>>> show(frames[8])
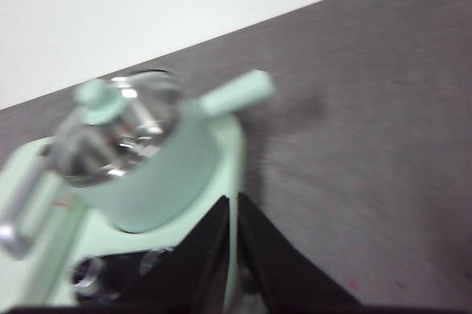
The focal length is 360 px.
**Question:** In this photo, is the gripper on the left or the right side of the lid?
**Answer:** right

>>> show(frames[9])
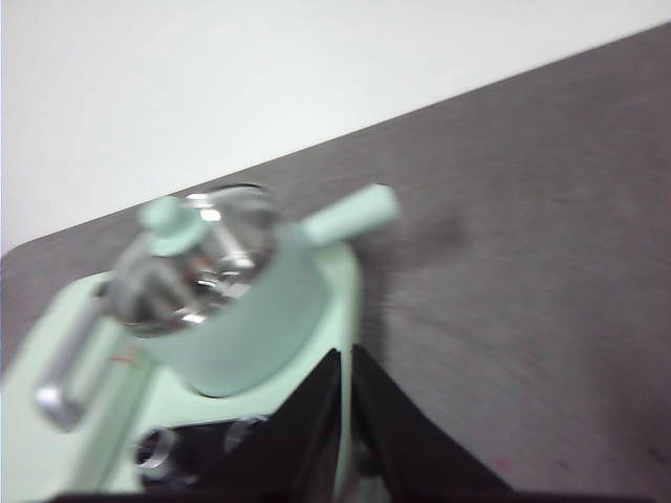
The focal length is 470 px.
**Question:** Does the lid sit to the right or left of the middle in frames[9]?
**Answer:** left

